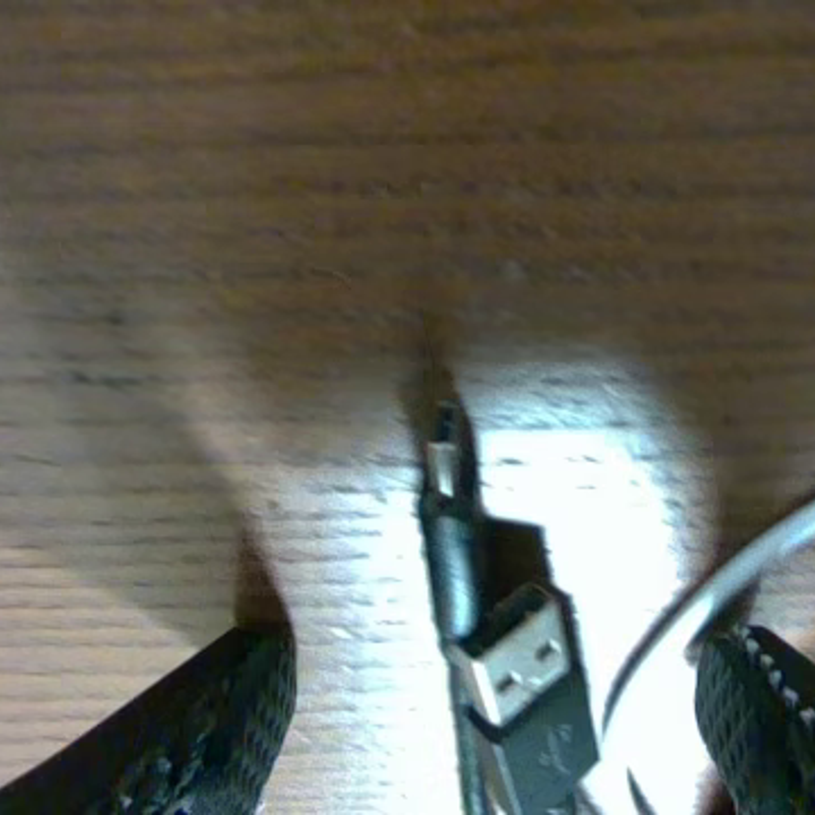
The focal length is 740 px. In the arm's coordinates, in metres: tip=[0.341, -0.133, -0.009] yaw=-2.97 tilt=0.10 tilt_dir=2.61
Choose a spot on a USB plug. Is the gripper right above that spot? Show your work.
USB plug: at (524, 653)
Where the gripper would land: (493, 668)
Gap right in the picture ≈ 0.002 m
Gap up in the picture ≈ 0.008 m
Picture right, in the arm's axes = (cos(yaw), sin(yaw)) = (cos(-2.97), sin(-2.97)) = (-0.985, -0.171)
Picture up, in the arm's axes = (-sin(yaw), cos(yaw)) = (0.171, -0.985)
Move = gap right · picture right + gap up · picture up = 0.002 · (-0.985, -0.171) + 0.008 · (0.171, -0.985) = (-0.001, -0.008) m
Target = tip + move = (0.341, -0.133) + (-0.001, -0.008) = (0.340, -0.141) m
Distance to move = √((-0.001)² + (-0.008)²) = 0.008 m
Lined up (within 0.02 m)? 0.008 < 0.02, so yes
